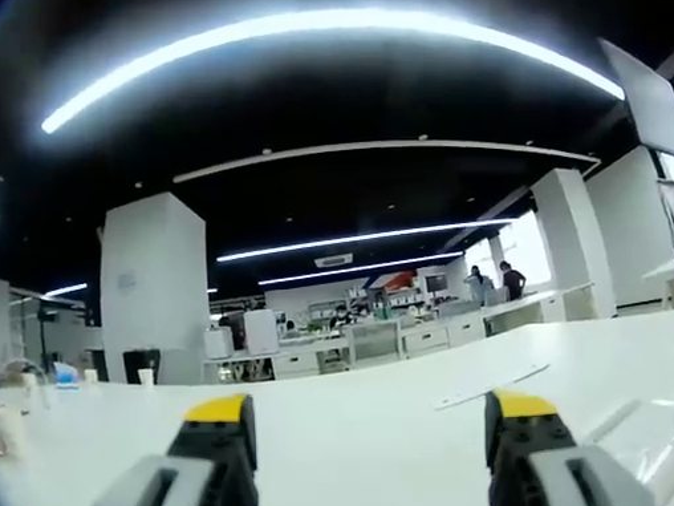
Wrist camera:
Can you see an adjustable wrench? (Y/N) N
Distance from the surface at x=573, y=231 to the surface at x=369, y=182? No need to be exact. The surface at x=369, y=182 and the surface at x=573, y=231 sit about 3.2 meters from each other.
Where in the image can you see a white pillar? x=154, y=288
